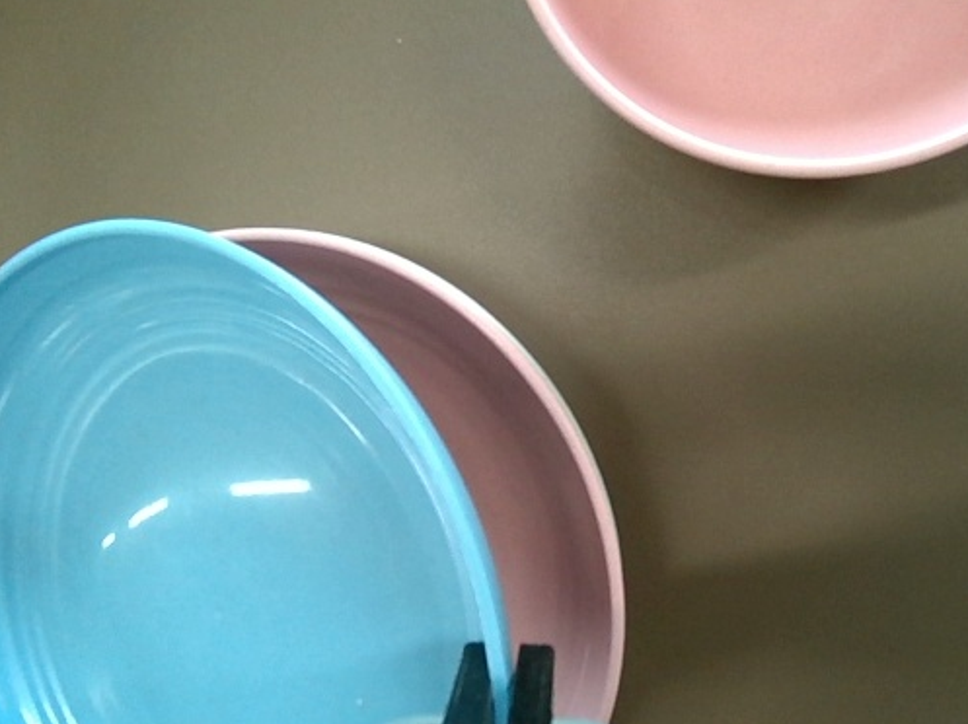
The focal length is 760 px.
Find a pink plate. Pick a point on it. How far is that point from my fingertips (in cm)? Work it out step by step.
Where the fingertips would meet: at (512, 691), depth ≈ 16.4 cm
Pink plate: at (540, 512), depth ≈ 21.7 cm
Forward = object depth − fingertip depth = 21.7 − 16.4 = 5.3 cm
Right of the fingertips ≈ 0.5 cm
Down from the fingertips ≈ -3.2 cm
Distance = √(forward² + right² + down²) = √(5.3² + 0.5² + (-3.2)²) = 6.2 cm
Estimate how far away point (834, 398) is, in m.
0.212
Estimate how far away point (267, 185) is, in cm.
23.4
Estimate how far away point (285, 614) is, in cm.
17.8
